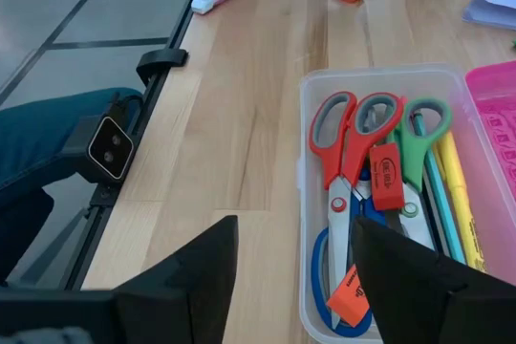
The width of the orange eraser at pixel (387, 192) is 1.9 centimetres.
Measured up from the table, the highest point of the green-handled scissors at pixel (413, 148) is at 2.3 centimetres.
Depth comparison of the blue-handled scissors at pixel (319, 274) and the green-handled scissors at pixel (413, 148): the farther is the green-handled scissors.
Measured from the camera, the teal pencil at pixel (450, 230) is 20.8 centimetres away.
